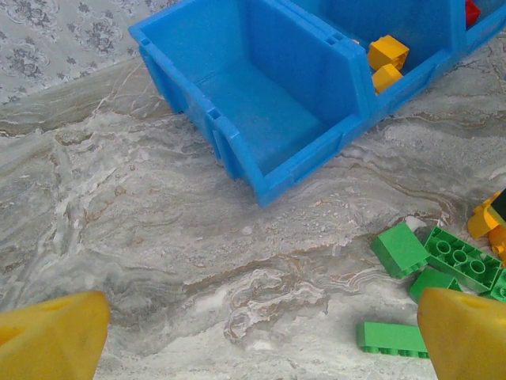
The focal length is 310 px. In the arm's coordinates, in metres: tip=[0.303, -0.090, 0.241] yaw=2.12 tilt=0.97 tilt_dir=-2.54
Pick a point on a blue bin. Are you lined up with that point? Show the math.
Blue bin: pixel (269, 75)
Going straight down, the gripper lands at: (281, 348)
Error right in the picture ≈ -0.001 m
Error up in the picture ≈ 0.331 m
Picture right, in the arm's axes = (cos(yaw), sin(yaw)) = (cos(2.12), sin(2.12)) = (-0.522, 0.853)
Picture up, in the arm's axes = (-sin(yaw), cos(yaw)) = (-0.853, -0.522)
Move = error right · picture right + error up · picture up = -0.001 · (-0.522, 0.853) + 0.331 · (-0.853, -0.522) = (-0.282, -0.174) m
Target = tip + move = (0.303, -0.090) + (-0.282, -0.174) = (0.021, -0.264) m
Distance to move = √((-0.282)² + (-0.174)²) = 0.331 m
Lined up (within 0.02 m)? 0.331 ≥ 0.02, so no
